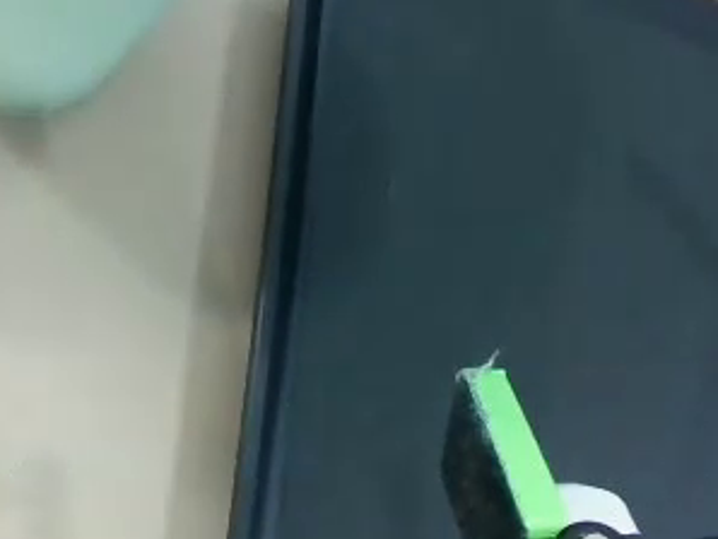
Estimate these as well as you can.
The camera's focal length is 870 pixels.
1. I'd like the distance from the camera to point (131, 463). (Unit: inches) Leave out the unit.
8.6
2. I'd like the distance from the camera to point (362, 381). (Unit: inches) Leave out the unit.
9.8
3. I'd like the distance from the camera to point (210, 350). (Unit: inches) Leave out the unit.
9.1
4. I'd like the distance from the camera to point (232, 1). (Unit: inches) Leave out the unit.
9.7
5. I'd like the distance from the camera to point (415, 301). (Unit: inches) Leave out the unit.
10.2
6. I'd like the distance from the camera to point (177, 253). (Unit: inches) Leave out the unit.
9.1
